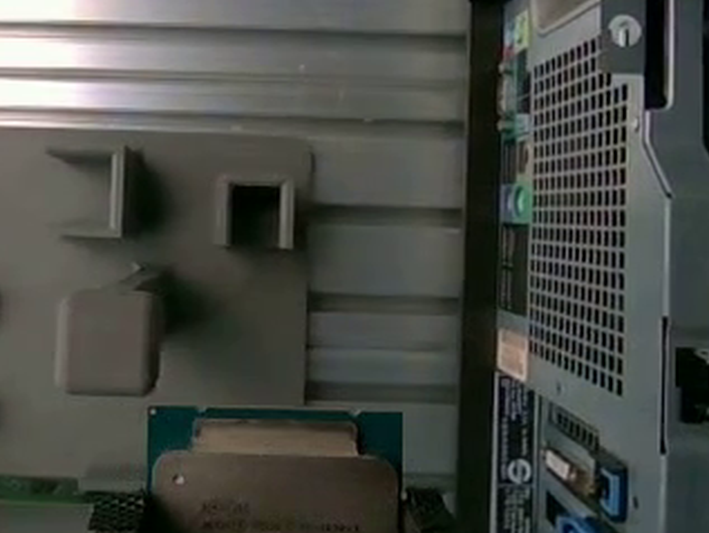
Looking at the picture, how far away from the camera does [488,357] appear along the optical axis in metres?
0.399

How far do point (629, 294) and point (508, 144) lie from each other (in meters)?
0.129

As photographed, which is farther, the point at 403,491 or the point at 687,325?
the point at 687,325

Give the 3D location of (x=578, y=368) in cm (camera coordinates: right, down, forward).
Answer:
(7.2, 3.3, 30.9)

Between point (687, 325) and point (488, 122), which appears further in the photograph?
point (488, 122)

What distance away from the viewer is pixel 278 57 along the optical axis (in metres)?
0.398

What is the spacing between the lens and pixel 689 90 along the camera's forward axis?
0.260 m

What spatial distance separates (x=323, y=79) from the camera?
0.401 m

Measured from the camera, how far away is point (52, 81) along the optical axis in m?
0.386

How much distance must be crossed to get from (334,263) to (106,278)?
0.103 m

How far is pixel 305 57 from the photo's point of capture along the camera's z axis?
1.311 ft

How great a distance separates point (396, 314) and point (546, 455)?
8.4 centimetres

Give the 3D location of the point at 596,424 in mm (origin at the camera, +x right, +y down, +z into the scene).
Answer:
(73, 48, 294)

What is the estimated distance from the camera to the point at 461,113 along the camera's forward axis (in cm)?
41.0

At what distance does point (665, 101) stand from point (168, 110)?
217mm

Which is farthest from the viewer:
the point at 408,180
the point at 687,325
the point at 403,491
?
the point at 408,180

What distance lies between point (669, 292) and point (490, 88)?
167 millimetres

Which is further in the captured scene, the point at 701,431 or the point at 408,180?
the point at 408,180

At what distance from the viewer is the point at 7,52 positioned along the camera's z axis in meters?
0.382

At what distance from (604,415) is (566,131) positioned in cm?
9.8

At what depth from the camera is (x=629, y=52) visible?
258mm

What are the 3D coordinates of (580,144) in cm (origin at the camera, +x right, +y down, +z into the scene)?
(7.5, -4.1, 30.8)

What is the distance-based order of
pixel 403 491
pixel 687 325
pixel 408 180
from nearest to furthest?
pixel 403 491 → pixel 687 325 → pixel 408 180
